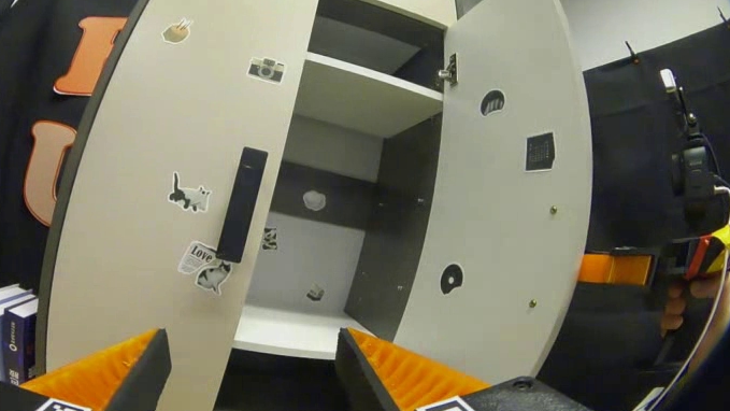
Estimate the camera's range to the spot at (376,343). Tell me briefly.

The camera is separated from the spot at (376,343) by 14.3cm.

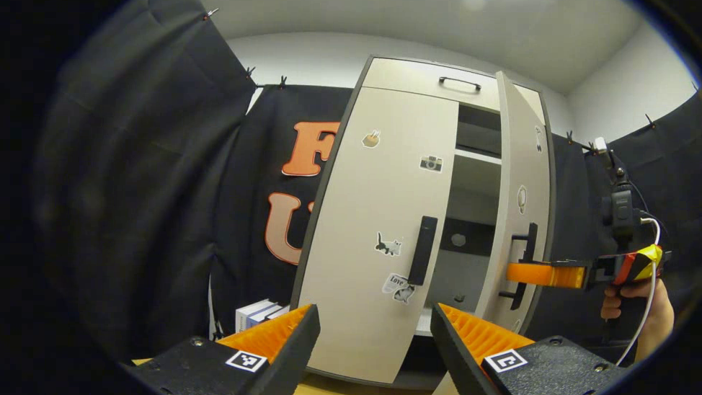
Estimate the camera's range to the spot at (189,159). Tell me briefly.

The camera is separated from the spot at (189,159) by 74.6cm.

